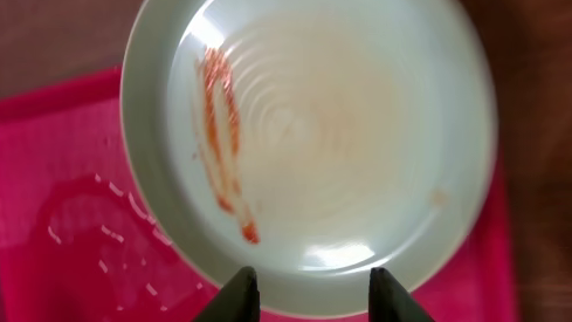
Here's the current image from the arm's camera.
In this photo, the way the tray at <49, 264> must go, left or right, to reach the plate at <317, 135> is right.
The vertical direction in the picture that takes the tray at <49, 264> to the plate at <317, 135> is up.
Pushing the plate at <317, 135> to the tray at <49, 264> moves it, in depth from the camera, farther
